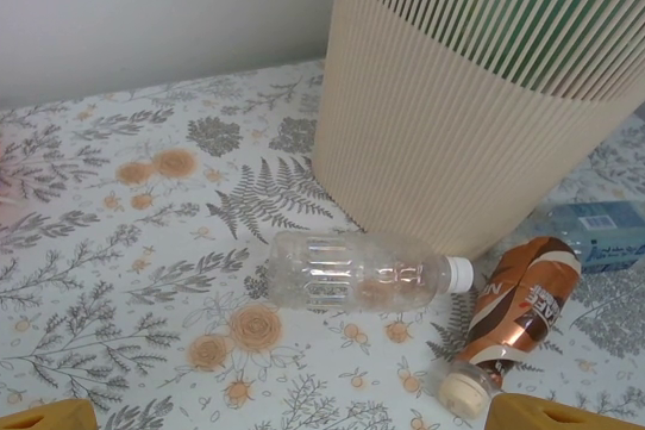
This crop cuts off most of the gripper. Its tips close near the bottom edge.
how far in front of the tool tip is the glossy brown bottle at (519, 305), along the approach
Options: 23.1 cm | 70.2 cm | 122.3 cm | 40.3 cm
23.1 cm

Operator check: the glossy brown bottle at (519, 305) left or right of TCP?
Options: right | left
right

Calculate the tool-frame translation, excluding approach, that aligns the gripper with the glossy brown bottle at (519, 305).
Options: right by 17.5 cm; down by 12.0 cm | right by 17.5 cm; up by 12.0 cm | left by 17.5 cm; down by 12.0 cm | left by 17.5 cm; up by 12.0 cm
right by 17.5 cm; down by 12.0 cm

